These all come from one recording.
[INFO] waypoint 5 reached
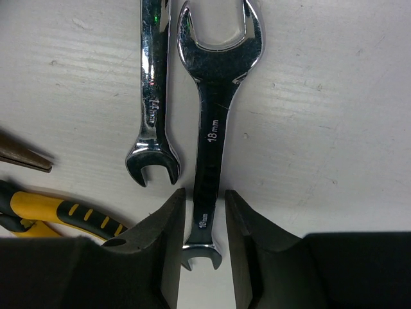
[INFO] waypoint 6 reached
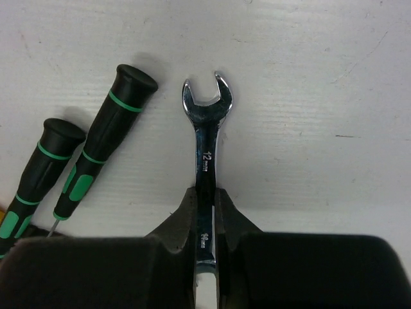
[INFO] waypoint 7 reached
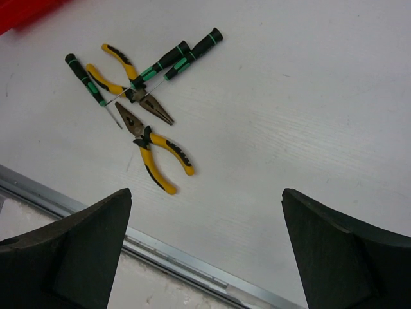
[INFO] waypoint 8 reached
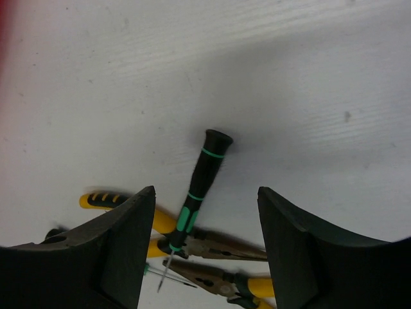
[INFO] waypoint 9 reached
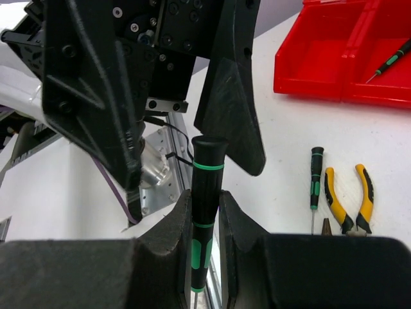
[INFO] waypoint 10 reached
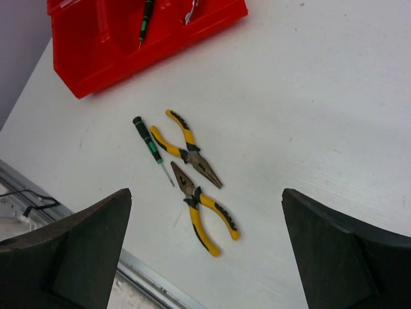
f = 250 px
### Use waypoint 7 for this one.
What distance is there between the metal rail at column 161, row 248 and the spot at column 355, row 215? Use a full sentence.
The 3D distance between the metal rail at column 161, row 248 and the spot at column 355, row 215 comes to 25.8 cm.

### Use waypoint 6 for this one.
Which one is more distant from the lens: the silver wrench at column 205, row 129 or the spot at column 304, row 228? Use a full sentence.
Between the silver wrench at column 205, row 129 and the spot at column 304, row 228, the more distant from the lens is the spot at column 304, row 228.

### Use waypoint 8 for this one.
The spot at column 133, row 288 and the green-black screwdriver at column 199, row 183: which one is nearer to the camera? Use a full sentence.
Of the spot at column 133, row 288 and the green-black screwdriver at column 199, row 183, the lower depth value goes to the spot at column 133, row 288.

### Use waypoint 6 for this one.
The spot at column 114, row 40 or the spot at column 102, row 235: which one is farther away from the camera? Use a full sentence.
Of the spot at column 114, row 40 and the spot at column 102, row 235, the one sitting further away is the spot at column 102, row 235.

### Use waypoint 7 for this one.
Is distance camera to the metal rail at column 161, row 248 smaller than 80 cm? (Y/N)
Y

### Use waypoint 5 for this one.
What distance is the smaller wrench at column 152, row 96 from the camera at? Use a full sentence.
Measured from the camera, the smaller wrench at column 152, row 96 is 11.6 cm away.

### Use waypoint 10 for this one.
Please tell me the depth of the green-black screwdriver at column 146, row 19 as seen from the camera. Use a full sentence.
Seen from the camera, the green-black screwdriver at column 146, row 19 lies at a depth of 50.5 cm.

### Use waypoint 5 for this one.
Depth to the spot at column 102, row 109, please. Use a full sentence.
In camera coordinates, the spot at column 102, row 109 has a depth of 12.3 cm.

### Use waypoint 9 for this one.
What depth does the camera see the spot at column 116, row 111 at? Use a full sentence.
The range from the camera to the spot at column 116, row 111 is 10.4 cm.

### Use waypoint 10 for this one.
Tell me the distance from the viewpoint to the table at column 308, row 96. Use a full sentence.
In camera coordinates, the table at column 308, row 96 has a depth of 37.1 cm.

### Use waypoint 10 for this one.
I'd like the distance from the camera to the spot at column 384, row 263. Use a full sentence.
The distance from the camera to the spot at column 384, row 263 comes out to 6.3 cm.

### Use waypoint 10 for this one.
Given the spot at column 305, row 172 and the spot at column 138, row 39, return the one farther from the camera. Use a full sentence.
Of the spot at column 305, row 172 and the spot at column 138, row 39, the one farther from the camera is the spot at column 138, row 39.

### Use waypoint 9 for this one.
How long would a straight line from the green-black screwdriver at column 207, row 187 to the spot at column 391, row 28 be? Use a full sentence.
As the crow flies, the green-black screwdriver at column 207, row 187 to the spot at column 391, row 28 is 49.5 cm.

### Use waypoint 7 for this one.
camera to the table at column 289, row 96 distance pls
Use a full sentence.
The photo places the table at column 289, row 96 at a depth of 32.9 cm.

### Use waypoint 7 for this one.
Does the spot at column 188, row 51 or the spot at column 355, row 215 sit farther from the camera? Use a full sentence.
Between the spot at column 355, row 215 and the spot at column 188, row 51, the one that lies farther from the camera is the spot at column 188, row 51.

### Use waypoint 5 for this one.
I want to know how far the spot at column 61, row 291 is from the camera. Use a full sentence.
Seen from the camera, the spot at column 61, row 291 lies at a depth of 3.0 cm.

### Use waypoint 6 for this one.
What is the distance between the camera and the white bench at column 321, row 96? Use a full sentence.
The distance from the camera to the white bench at column 321, row 96 is 12.2 cm.

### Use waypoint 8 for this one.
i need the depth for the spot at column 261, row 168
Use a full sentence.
The spot at column 261, row 168 has a depth from the camera of 18.6 cm.

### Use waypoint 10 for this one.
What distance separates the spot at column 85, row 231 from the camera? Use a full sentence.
Relative to the camera, the spot at column 85, row 231 sits at a depth of 9.5 cm.

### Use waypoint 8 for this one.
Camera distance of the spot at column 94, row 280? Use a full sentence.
The spot at column 94, row 280 is at a depth of 7.3 cm.

